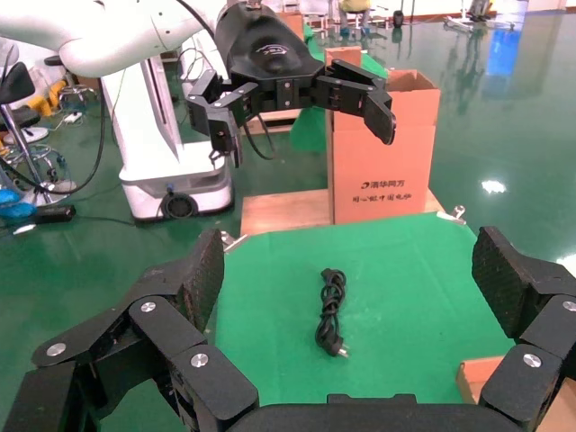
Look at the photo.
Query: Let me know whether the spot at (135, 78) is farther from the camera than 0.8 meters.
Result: Yes.
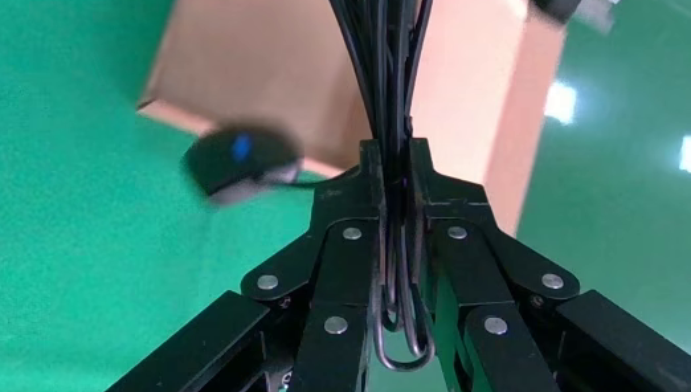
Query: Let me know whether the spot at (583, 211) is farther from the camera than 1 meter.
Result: No.
